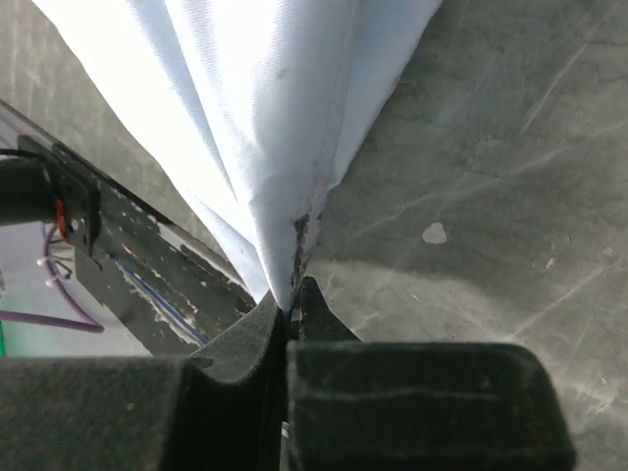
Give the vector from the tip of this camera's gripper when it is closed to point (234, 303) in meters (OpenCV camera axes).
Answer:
(-0.046, 0.026, 0.126)

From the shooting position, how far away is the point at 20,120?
495mm

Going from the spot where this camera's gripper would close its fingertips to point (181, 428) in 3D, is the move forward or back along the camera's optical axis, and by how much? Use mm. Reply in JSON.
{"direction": "back", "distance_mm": 115}

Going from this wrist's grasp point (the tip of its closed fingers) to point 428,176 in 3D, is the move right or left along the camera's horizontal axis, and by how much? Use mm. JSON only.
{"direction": "right", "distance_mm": 52}

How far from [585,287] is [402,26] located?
0.113 metres

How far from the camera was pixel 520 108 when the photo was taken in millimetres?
145

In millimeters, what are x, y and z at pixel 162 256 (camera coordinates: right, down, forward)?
(-116, 16, 325)

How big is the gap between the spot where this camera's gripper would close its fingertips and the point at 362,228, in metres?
0.060

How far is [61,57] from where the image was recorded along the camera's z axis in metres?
0.397

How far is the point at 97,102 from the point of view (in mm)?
361

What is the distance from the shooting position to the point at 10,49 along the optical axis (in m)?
0.490

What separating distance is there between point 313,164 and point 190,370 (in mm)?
117

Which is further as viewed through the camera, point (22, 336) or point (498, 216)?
point (22, 336)

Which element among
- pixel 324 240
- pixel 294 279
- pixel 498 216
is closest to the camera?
pixel 294 279

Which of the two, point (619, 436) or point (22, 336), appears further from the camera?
point (22, 336)

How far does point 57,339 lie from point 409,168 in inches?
21.50

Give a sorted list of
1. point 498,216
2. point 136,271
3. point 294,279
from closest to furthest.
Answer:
1. point 294,279
2. point 498,216
3. point 136,271

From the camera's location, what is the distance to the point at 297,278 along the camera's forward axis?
13.4 centimetres

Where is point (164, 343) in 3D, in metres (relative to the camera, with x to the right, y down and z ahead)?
(-0.120, 0.087, 0.340)

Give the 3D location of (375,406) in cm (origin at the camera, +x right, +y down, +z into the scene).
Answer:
(0.4, 1.2, 3.1)

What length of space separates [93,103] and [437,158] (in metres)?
0.324

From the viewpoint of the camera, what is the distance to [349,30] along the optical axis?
140 millimetres

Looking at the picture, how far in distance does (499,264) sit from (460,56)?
78 mm

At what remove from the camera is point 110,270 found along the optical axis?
1.275 ft

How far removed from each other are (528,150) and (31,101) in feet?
1.710

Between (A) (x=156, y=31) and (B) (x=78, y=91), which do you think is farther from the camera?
(B) (x=78, y=91)

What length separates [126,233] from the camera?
35.8 cm
